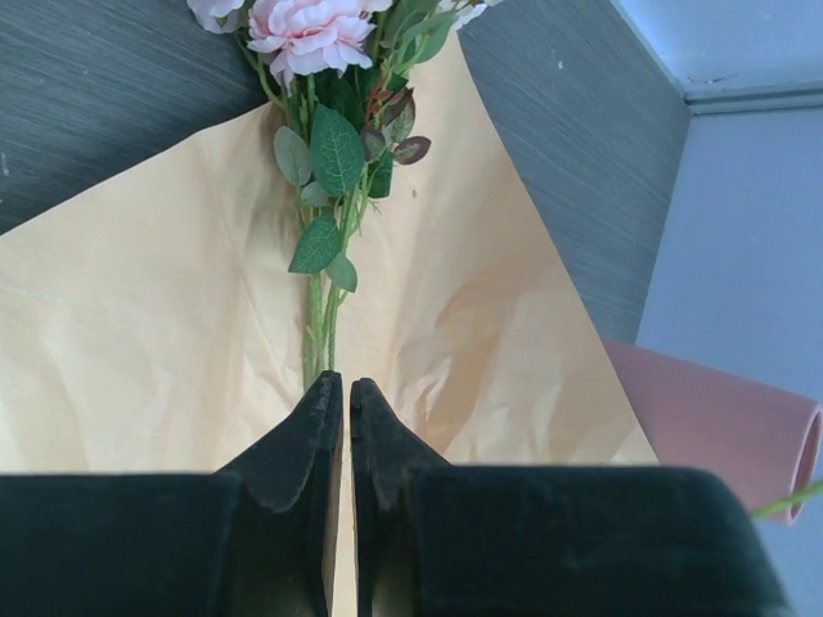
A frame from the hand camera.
- Poking the green stem at (794, 500) so it moves toward the image's vertical centre line: left or right side?
= right
- In an image editor, if I drag the gripper horizontally until it overlaps the salmon-pink vase at (728, 424), which direction, left or right, do I drag?
= right
- If I nudge the green stem at (794, 500) horizontally to decrease its separation from the gripper, does it move right or left?
= left
